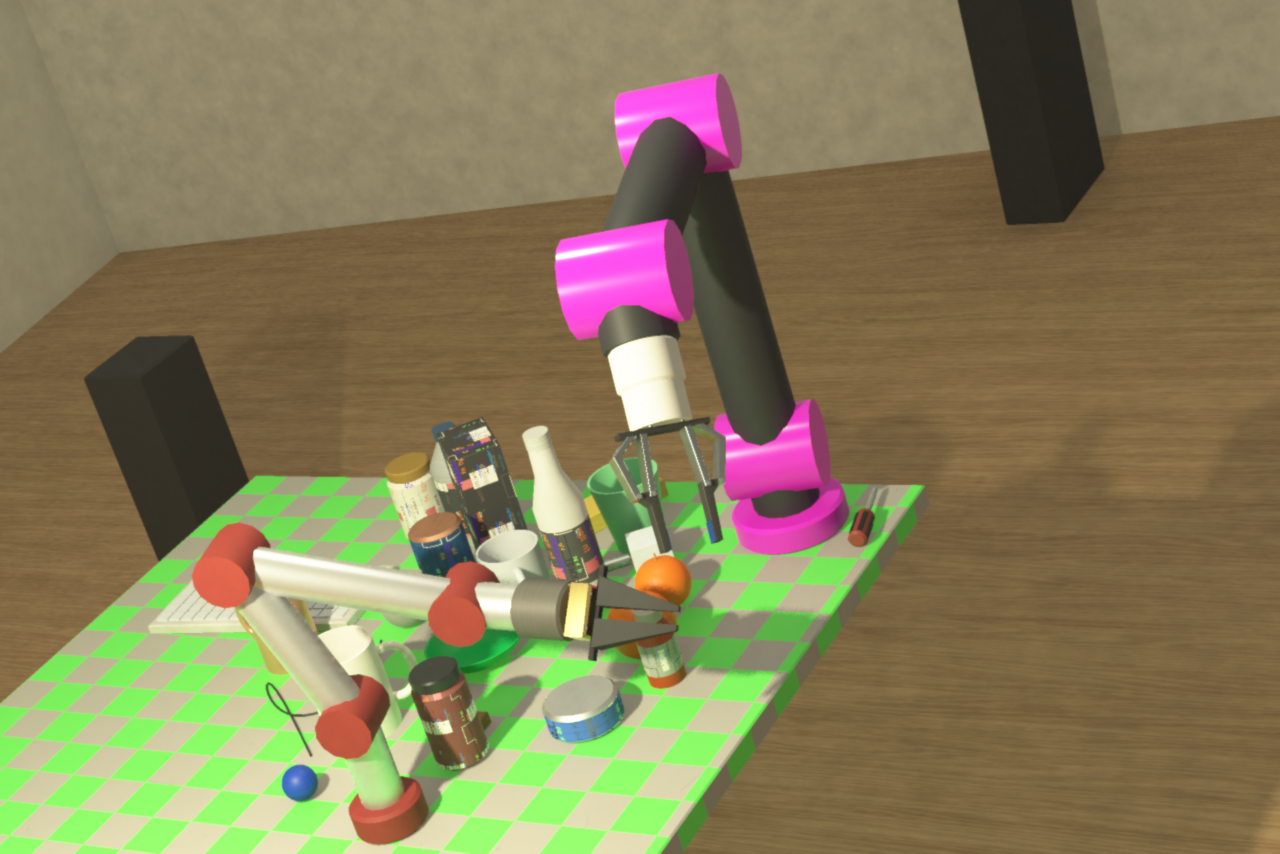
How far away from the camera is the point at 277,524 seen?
3.27 m

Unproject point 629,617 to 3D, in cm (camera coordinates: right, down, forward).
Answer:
(-1.2, 21.0, 265.9)

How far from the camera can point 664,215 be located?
2.47m

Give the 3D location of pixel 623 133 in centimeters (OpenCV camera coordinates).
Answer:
(-1.8, -31.6, 259.8)

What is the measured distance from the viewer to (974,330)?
4913 millimetres

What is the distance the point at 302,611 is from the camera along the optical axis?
2876 millimetres

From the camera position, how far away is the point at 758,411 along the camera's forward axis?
9.064 feet

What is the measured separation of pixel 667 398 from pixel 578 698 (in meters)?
0.39

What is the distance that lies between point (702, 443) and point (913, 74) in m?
1.40

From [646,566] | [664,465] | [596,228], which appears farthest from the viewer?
[596,228]

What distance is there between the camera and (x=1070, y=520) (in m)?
4.14

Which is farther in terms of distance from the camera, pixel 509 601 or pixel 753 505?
pixel 753 505

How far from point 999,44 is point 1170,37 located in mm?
571

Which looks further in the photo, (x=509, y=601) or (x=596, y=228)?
(x=596, y=228)

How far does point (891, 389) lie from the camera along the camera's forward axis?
4776 mm

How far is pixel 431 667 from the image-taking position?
2572 millimetres

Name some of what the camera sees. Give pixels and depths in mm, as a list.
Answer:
- bottle (660, 653): 2612 mm
- jar (448, 713): 2557 mm

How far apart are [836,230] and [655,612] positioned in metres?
3.09
